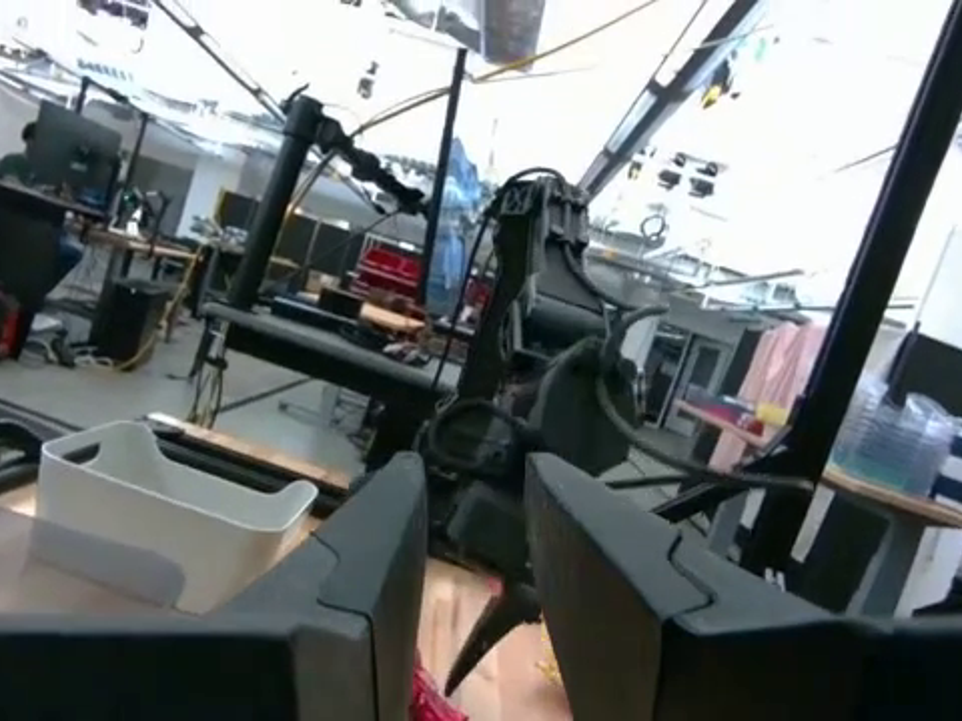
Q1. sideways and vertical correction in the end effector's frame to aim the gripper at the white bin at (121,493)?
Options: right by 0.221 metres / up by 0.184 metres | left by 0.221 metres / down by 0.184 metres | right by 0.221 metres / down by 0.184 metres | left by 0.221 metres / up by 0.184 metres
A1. left by 0.221 metres / down by 0.184 metres

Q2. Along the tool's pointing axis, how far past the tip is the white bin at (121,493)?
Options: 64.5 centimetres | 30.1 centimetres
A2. 30.1 centimetres

